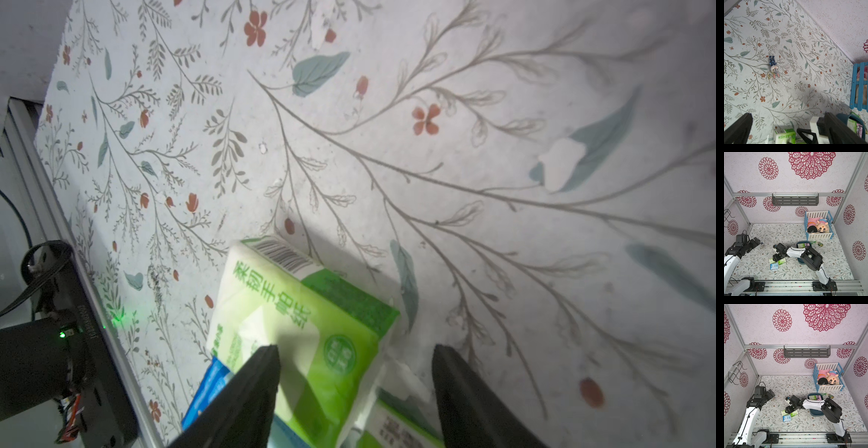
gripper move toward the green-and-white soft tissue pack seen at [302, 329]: 20mm to the left, then 12mm up, then 3mm forward
